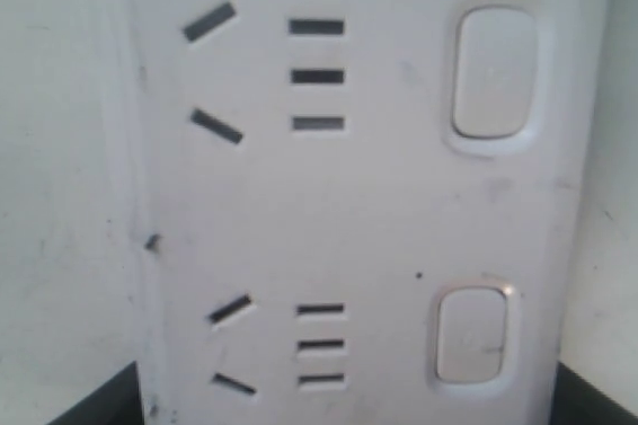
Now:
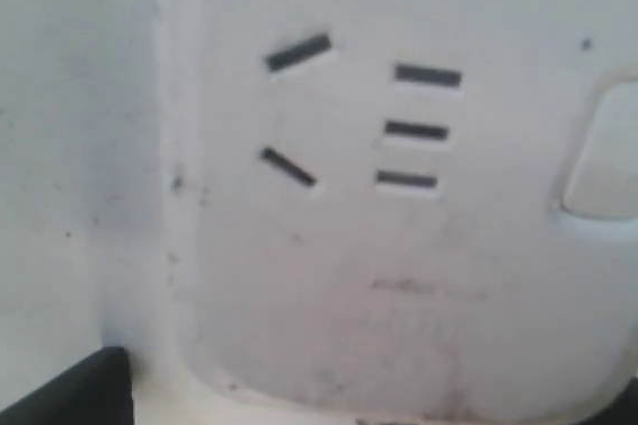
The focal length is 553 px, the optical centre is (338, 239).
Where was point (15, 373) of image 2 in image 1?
out of view
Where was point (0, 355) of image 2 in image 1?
out of view
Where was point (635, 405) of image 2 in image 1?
on the gripper
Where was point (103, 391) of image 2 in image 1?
on the gripper
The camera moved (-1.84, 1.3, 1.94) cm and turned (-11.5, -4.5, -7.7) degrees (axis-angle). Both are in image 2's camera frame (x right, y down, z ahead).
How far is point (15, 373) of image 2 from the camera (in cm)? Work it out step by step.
Same point in image 1: out of view, so can't triangulate
Estimated depth: about 12.9 cm
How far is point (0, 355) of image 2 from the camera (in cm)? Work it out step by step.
Same point in image 1: out of view, so can't triangulate
Estimated depth: about 12.6 cm
